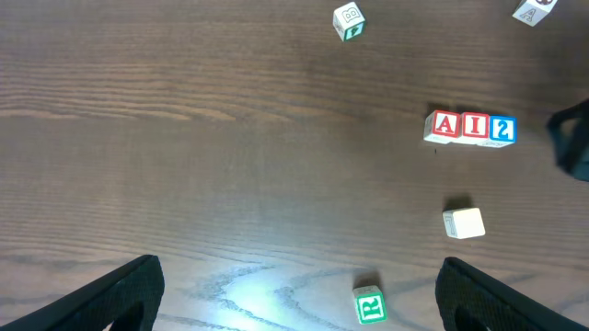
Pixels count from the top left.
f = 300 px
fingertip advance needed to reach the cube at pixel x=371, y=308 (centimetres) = 14.7
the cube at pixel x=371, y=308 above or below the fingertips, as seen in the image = below
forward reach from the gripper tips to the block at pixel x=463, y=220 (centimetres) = 19.8
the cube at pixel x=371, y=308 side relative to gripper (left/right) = right
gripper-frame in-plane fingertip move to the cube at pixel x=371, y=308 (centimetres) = 8.0 to the right and 20.4 down
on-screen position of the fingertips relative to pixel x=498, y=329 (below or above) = above
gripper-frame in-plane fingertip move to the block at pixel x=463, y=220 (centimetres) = 18.4 to the right and 12.6 down
